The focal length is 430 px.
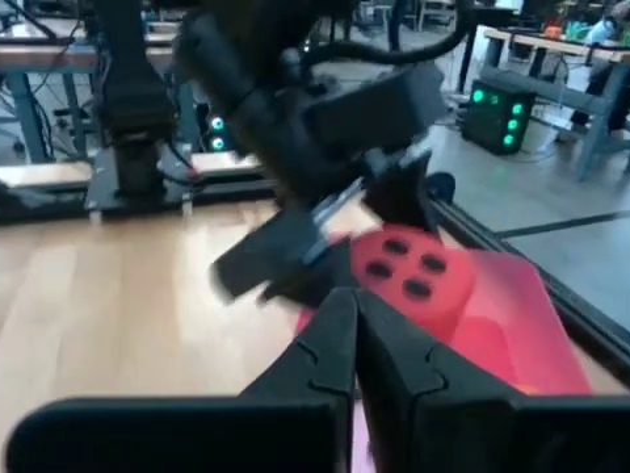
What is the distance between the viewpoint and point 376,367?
0.267 feet

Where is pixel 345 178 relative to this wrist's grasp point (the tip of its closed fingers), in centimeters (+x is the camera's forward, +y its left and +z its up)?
(11.8, -0.5, 5.0)

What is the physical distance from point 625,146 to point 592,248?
1.510 m

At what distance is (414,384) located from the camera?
6.2cm

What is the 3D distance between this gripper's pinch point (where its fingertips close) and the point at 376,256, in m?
0.127

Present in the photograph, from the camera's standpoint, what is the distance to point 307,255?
0.203m

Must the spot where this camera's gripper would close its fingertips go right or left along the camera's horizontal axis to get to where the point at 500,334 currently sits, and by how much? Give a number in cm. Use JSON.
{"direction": "right", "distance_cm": 15.7}

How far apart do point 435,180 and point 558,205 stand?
2.389 metres

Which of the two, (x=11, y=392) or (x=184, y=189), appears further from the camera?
(x=184, y=189)

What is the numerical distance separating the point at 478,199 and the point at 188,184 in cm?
235.8

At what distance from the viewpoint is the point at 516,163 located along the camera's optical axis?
3218mm

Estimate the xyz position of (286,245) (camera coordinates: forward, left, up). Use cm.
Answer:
(20.2, 1.3, -0.4)

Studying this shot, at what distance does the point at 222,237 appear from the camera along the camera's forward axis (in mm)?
505

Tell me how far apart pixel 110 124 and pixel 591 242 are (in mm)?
2428

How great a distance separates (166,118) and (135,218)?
0.421 feet

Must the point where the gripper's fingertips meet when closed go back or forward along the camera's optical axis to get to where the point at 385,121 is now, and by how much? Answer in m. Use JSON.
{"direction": "forward", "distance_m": 0.107}

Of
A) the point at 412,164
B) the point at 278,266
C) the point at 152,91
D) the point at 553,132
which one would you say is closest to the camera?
the point at 278,266

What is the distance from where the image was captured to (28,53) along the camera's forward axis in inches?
55.59

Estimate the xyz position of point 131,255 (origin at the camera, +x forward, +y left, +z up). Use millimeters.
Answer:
(463, 199, -21)

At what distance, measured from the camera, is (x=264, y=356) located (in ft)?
1.156

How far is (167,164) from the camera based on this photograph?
1.882 ft

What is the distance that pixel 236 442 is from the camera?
0.035 meters

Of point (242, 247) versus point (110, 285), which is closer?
point (242, 247)

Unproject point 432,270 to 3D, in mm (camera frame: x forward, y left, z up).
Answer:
(239, -66, -19)

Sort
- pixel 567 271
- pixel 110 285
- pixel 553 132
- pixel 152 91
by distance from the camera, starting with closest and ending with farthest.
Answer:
pixel 110 285, pixel 152 91, pixel 567 271, pixel 553 132

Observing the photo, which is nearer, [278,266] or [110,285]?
[278,266]

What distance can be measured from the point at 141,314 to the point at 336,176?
254 mm
